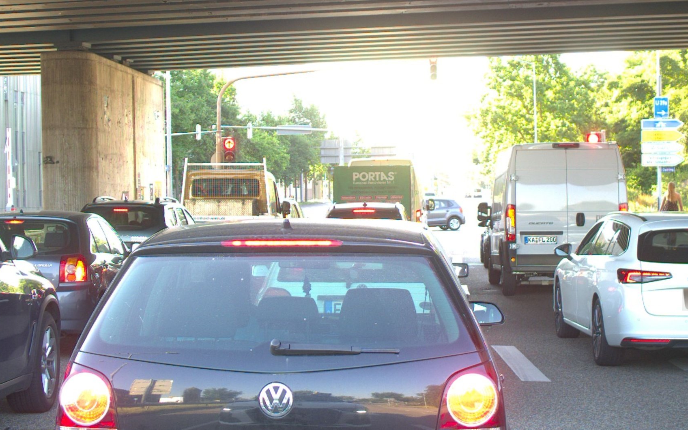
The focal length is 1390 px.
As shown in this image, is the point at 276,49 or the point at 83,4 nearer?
the point at 83,4

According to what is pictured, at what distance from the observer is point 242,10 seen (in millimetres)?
26236

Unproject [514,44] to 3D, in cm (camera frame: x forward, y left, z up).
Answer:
(3374, -413, 412)

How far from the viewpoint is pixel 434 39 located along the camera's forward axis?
3210cm

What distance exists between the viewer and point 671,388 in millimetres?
11861

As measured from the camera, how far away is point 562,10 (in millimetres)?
28678

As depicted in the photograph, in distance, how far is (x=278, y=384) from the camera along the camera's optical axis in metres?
4.41

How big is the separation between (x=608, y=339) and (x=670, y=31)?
18928 millimetres

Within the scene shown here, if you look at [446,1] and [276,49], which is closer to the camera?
[446,1]

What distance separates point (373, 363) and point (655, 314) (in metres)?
8.32

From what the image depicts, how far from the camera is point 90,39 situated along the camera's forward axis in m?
30.9

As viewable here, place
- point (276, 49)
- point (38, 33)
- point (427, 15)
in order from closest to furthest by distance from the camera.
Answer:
1. point (427, 15)
2. point (38, 33)
3. point (276, 49)

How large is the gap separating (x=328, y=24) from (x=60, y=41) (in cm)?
616

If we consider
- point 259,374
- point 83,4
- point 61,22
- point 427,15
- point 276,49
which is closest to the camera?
point 259,374

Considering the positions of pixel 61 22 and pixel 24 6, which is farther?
pixel 61 22

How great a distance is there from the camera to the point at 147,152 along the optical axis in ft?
113

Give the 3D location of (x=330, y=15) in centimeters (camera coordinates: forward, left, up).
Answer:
(2724, 28, 388)

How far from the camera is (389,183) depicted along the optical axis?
28.7m

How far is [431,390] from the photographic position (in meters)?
4.41

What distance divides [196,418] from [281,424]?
0.89ft

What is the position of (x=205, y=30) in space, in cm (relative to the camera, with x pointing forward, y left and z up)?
(3033, 303, 400)

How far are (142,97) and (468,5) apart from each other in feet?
35.2

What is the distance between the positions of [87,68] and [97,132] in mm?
1384
